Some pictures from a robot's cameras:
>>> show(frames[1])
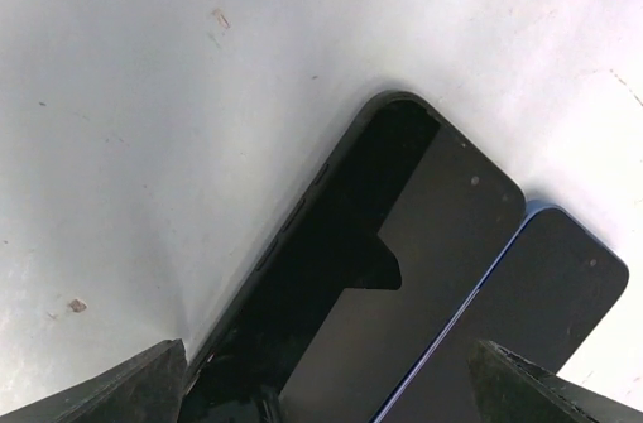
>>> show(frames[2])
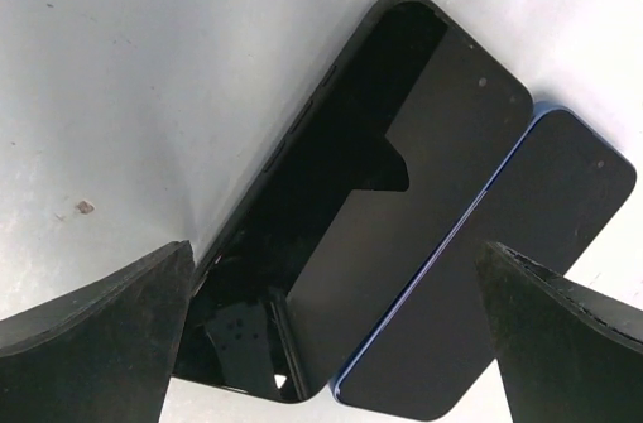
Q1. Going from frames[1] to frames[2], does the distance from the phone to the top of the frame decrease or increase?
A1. decrease

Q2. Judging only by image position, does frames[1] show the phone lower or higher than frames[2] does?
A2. lower

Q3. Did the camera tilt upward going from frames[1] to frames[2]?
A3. no

